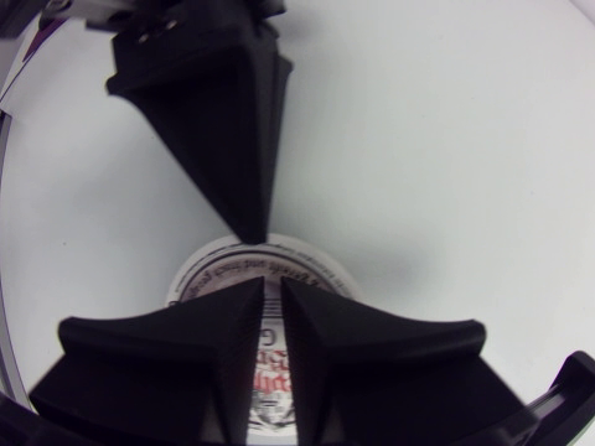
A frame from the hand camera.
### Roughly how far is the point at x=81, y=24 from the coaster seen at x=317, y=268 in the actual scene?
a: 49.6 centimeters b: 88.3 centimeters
a

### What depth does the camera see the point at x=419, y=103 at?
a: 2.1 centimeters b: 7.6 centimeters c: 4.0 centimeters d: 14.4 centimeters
d

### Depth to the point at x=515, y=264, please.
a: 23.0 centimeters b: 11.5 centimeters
b

